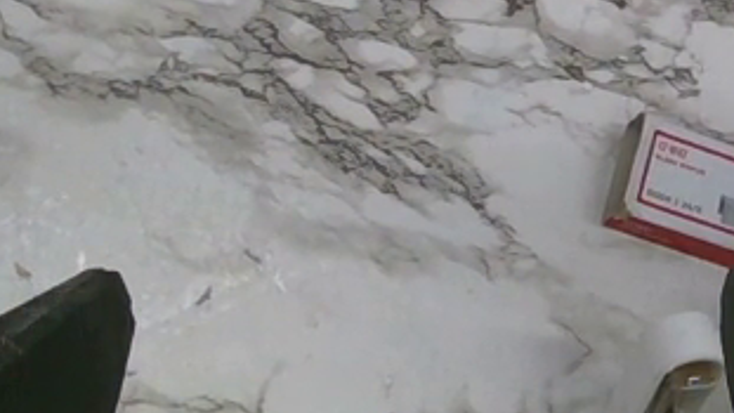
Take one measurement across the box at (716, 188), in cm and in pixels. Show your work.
Real size ≈ 4.0 cm
Opposite edges: (693, 256), (731, 147)
Apparent size = √((731 − 693)² + (256 − 147)²) = 115 px
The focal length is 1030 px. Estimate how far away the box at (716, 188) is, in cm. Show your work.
Depth = focal length × real size / apparent size = 1030 × 4.0 / 115 = 35.8 cm
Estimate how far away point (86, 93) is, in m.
0.33
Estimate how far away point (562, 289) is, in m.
0.35
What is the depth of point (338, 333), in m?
0.33
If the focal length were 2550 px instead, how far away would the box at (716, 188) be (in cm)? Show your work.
Depth = focal length × real size / apparent size = 2550 × 4.0 / 115 = 88.7 cm
